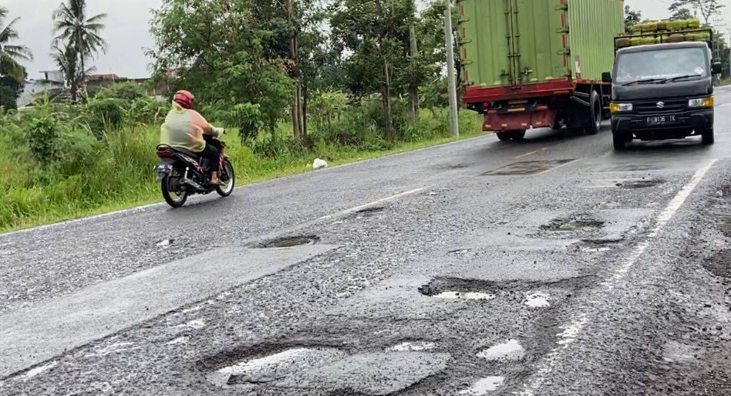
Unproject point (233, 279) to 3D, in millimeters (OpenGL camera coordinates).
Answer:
(-905, -556, -5770)

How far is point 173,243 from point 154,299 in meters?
2.34

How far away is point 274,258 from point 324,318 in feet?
6.47

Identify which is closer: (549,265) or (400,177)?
(549,265)

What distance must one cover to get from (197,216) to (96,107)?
1428cm

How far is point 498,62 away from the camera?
60.6 ft

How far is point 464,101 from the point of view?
63.9 feet

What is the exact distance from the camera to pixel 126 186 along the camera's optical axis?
1367cm

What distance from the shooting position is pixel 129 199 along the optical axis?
495 inches

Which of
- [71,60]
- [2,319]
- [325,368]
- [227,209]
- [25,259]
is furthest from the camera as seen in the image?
[71,60]

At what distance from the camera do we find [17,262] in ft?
23.5

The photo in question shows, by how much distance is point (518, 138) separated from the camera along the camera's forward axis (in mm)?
20532

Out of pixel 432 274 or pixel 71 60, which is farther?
pixel 71 60

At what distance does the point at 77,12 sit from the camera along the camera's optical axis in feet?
190

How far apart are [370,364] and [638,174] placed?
25.5 ft

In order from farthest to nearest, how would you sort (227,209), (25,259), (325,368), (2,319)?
(227,209) → (25,259) → (2,319) → (325,368)

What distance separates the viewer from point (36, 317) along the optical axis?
16.6ft

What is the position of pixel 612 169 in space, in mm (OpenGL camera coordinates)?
(3389, 392, -11424)

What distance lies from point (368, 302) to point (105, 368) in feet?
5.14

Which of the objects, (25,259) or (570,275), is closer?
(570,275)

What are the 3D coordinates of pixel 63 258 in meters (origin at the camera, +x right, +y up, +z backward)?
(-2.57, -0.51, -7.22)

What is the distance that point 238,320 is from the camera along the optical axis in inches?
182

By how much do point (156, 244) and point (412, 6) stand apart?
1861 cm
